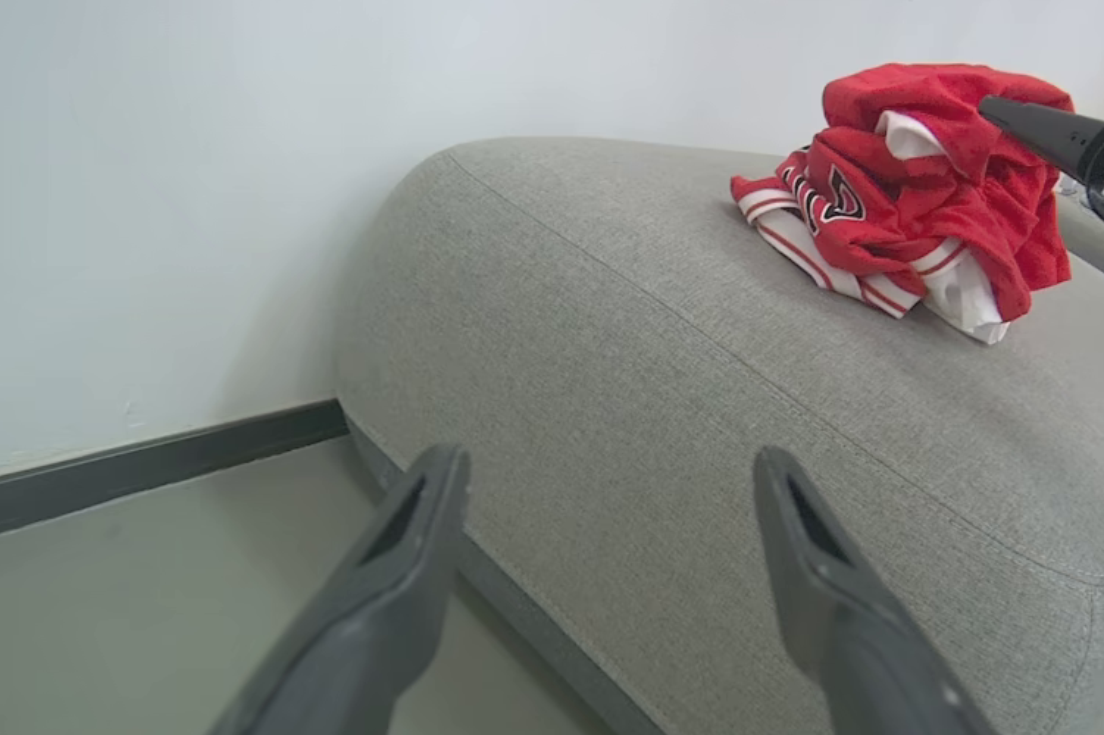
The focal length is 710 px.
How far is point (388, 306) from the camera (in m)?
0.50
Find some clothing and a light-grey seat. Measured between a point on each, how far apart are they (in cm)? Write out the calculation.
Clothing: at (909, 199), depth ≈ 42.2 cm
Light-grey seat: at (718, 368), depth ≈ 38.5 cm
Gap in the image plane ≈ 16.0 cm
Depth gap = 42.2 - 38.5 = 3.7 cm
Total distance = sqrt(gap in the image plane^2 + depth gap^2) = sqrt(16.0^2 + 3.7^2) = 16.4 cm
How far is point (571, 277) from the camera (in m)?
0.42
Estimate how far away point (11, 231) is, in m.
0.39
